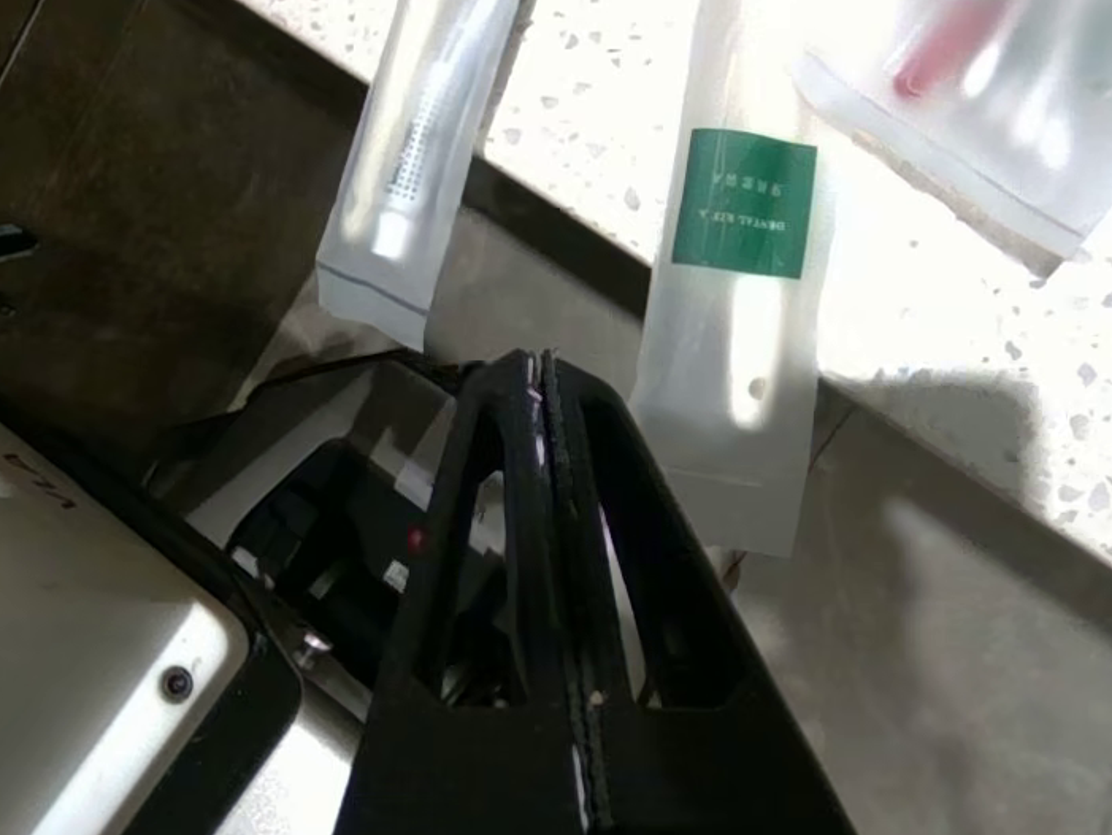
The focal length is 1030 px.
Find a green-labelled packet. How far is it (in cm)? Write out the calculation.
Position in the image: (738, 254)
Edges: (670, 190), (835, 213)
Span in the image = √((835 − 670)² + (213 − 190)²) = 167 px
Real span ≈ 3.6 cm
Distance from the camera = focal length × real span ÷ span in the image = 1030 × 3.6 ÷ 167 = 22.2 cm
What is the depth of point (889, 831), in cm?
101.7
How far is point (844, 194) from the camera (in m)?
0.221
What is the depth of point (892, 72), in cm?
20.8
